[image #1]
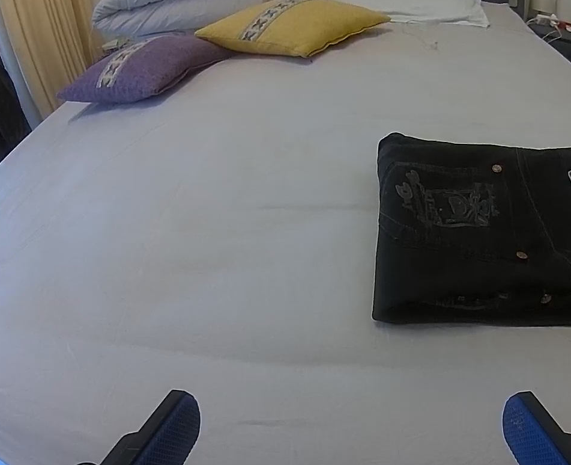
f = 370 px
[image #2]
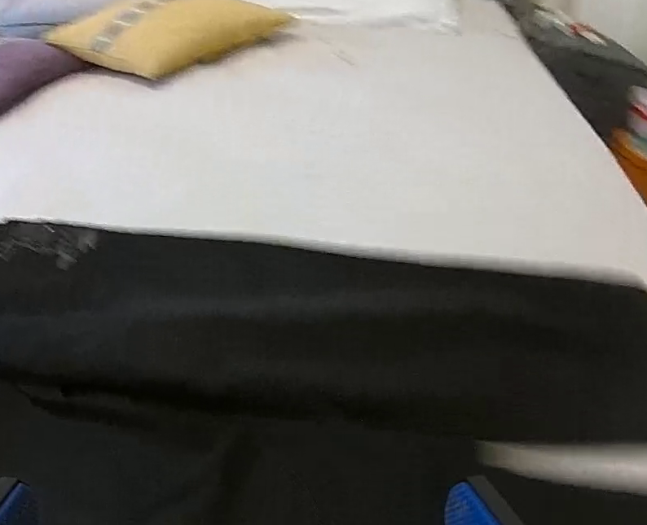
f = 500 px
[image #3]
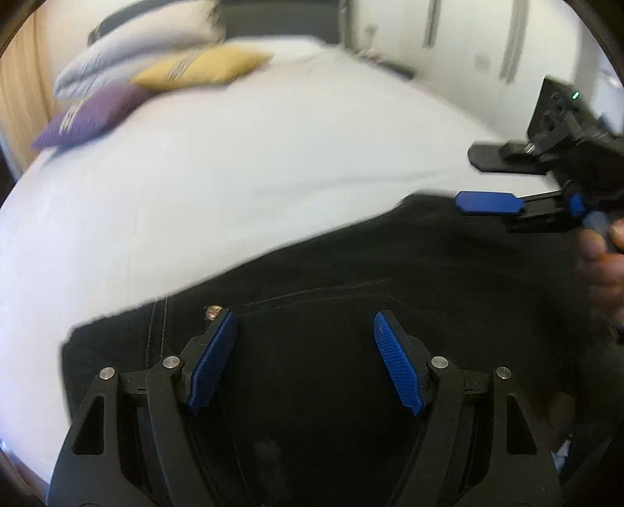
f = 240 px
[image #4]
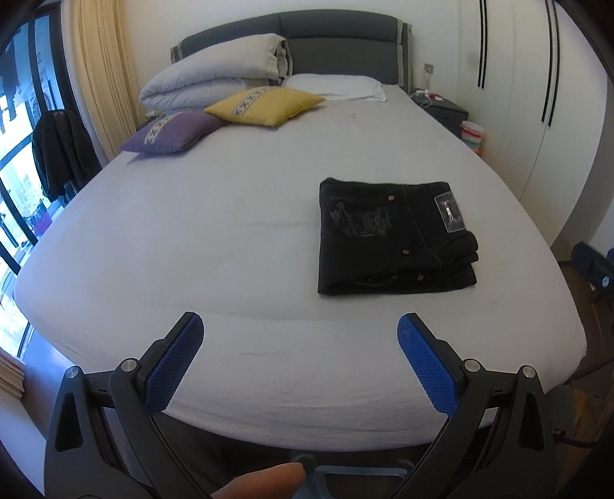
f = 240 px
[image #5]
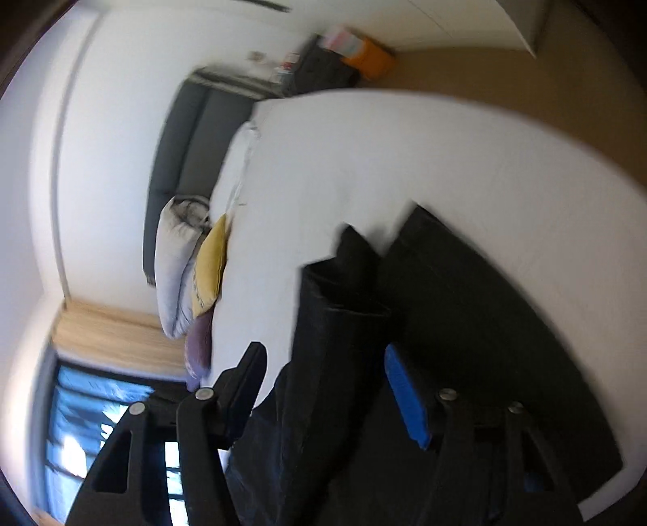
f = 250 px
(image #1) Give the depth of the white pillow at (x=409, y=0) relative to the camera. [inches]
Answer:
49.9 inches.
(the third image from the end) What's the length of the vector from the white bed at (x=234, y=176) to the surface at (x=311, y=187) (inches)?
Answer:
3.6 inches.
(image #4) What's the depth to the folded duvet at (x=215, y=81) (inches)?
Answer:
43.5 inches.
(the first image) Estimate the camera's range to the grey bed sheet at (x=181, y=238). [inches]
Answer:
15.3 inches.
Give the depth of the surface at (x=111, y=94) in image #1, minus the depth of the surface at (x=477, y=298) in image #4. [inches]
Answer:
20.1 inches.
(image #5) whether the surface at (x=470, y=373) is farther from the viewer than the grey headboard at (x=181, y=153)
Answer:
No.
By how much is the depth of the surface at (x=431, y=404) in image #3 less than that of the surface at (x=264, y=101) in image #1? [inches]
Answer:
23.0 inches.
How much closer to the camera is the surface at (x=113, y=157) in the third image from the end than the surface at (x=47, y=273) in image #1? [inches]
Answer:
3.8 inches.
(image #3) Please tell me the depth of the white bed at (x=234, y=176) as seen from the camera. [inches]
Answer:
10.2 inches.
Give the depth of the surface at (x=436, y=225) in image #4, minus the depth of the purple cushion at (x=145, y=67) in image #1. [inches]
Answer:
-17.2 inches.
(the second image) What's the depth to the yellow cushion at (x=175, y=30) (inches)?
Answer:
33.0 inches.
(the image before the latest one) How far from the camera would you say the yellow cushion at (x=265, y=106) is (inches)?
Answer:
31.2 inches.
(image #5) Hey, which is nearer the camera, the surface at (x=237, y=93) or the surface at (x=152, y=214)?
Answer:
The surface at (x=237, y=93).
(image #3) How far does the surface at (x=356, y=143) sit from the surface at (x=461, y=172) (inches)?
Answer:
6.8 inches.
